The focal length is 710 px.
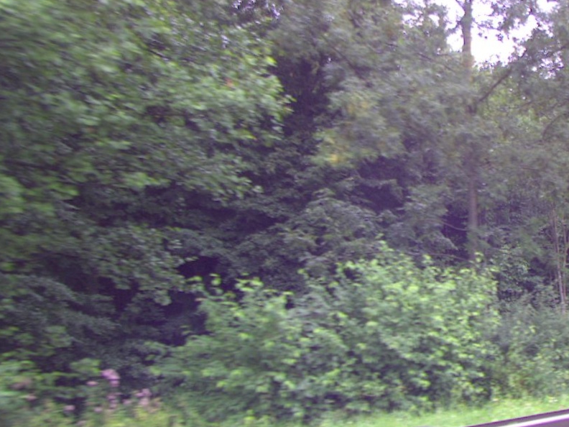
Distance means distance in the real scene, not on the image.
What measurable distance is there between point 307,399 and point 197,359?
1.65 m

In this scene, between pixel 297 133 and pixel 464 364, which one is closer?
pixel 464 364

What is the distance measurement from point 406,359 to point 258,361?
2.07m

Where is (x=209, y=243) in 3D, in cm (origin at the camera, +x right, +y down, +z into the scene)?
(-229, 93, 2319)

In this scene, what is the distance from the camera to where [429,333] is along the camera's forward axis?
9548 mm

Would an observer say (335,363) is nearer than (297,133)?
Yes

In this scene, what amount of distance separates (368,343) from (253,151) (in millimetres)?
16237

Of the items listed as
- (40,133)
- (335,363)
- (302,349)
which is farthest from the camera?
(335,363)

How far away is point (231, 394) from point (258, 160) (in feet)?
53.0

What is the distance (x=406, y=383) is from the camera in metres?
9.82

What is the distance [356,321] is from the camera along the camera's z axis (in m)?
9.54

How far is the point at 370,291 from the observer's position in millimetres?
10614

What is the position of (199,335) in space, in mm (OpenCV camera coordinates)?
(-1157, 1640, 10156)

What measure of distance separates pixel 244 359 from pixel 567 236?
42008mm

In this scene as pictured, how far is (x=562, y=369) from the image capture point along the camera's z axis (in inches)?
381

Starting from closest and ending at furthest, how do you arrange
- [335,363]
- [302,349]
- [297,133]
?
[302,349], [335,363], [297,133]

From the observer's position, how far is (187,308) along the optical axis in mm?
24588

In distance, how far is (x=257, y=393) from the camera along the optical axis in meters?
9.55

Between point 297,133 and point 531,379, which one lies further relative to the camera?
point 297,133

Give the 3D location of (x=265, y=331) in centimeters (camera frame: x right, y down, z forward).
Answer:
(-23, 147, 923)

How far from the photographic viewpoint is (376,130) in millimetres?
10780

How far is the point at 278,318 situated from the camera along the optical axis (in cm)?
888

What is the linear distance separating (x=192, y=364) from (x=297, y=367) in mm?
1419
